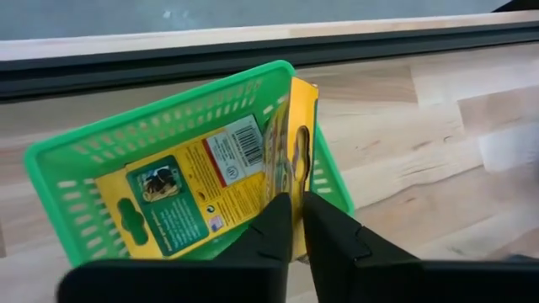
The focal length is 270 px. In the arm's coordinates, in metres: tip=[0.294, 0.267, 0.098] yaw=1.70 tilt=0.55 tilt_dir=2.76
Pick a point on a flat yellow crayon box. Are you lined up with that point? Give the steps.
Flat yellow crayon box: at (290, 160)
Where the gripper would land: (251, 196)
Gap right in the image ≈ -0.007 m, ignoring height (the point only appears right of the landing spot because of the viewpoint)
Gap up in the image ≈ 0.016 m
Image right, in the arm's axes = (cos(yaw), sin(yaw)) = (cos(1.70), sin(1.70)) = (-0.129, 0.992)
Image up, in the arm's axes = (-sin(yaw), cos(yaw)) = (-0.992, -0.129)
Move = gap right · image right + gap up · image up = -0.007 · (-0.129, 0.992) + 0.016 · (-0.992, -0.129) = (-0.015, -0.009) m
Goal = tip + move = (0.294, 0.267) + (-0.015, -0.009) = (0.279, 0.258) m
Distance to move = √((-0.015)² + (-0.009)²) = 0.017 m
Lined up (within 0.02 m)? 0.017 < 0.02, so yes
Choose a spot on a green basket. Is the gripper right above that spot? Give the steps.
Green basket: at (60, 160)
Where the gripper would land: (251, 196)
Gap right in the image ≈ -0.106 m
Gap up in the image ≈ 0.020 m
Image right, in the arm's axes = (cos(yaw), sin(yaw)) = (cos(1.70), sin(1.70)) = (-0.129, 0.992)
Image up, in the arm's axes = (-sin(yaw), cos(yaw)) = (-0.992, -0.129)
Move = gap right · image right + gap up · image up = -0.106 · (-0.129, 0.992) + 0.020 · (-0.992, -0.129) = (-0.006, -0.108) m
Goal = tip + move = (0.294, 0.267) + (-0.006, -0.108) = (0.288, 0.159) m
Distance to move = √((-0.006)² + (-0.108)²) = 0.108 m
Lined up (within 0.02 m)? 0.108 ≥ 0.02, so no
